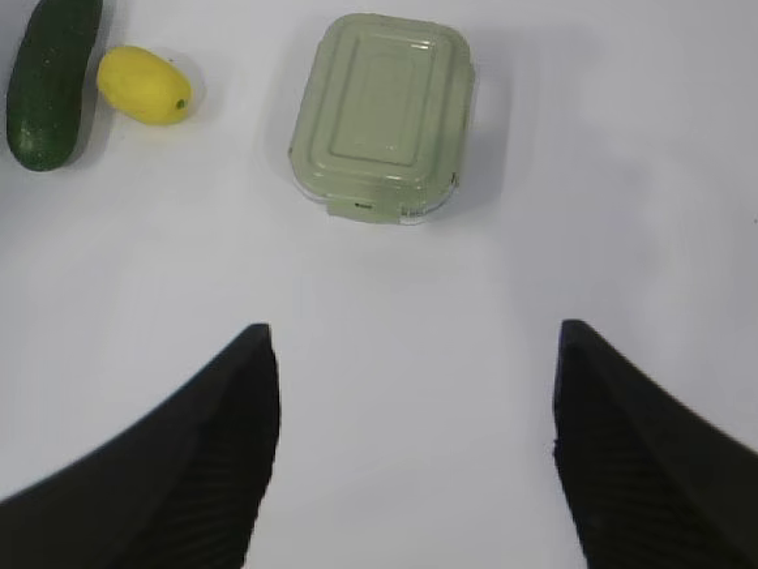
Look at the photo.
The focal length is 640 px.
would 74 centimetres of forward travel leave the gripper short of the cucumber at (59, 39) no
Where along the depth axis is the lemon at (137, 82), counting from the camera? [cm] 42.3
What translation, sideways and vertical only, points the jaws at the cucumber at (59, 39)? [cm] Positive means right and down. -24.2, -0.9
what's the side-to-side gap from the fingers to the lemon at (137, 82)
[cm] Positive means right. -17.6
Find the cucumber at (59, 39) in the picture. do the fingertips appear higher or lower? lower
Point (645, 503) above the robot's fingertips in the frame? no
